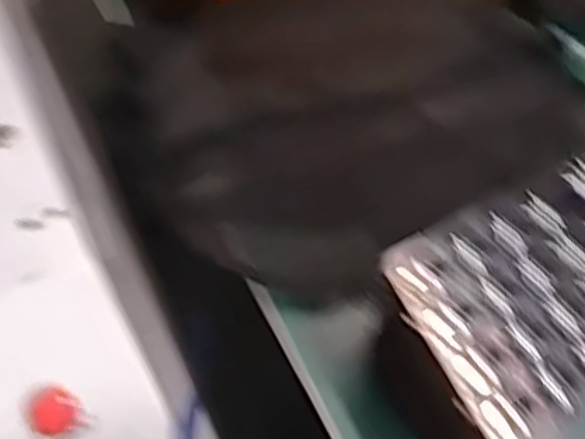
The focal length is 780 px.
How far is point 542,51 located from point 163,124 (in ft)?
0.863

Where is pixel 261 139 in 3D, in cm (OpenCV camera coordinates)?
(-2.0, -5.4, 51.8)

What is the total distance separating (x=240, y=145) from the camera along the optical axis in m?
0.519

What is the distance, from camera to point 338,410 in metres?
0.488

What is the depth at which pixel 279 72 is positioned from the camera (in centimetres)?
51.9

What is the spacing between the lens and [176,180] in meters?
0.522

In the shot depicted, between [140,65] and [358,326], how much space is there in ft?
0.763

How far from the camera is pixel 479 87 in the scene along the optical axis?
510mm

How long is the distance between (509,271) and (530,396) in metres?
0.059

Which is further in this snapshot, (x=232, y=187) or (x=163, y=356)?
(x=163, y=356)

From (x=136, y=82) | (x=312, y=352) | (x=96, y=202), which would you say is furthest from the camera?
(x=96, y=202)

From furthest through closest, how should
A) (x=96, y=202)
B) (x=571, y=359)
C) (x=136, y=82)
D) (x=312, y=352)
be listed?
(x=96, y=202), (x=136, y=82), (x=312, y=352), (x=571, y=359)

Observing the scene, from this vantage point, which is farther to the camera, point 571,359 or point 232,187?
point 232,187

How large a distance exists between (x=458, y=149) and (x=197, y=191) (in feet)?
0.569

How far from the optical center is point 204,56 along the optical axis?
527mm

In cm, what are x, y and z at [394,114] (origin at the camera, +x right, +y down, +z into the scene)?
(6.8, -7.0, 51.1)

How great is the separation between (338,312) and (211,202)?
0.109 m

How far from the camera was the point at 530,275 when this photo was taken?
1.259 ft

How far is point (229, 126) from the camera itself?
0.519m

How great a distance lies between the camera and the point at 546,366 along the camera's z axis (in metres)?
0.366

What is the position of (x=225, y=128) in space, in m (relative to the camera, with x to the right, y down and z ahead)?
(-0.044, -0.061, 0.519)

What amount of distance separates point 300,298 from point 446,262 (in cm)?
13.5
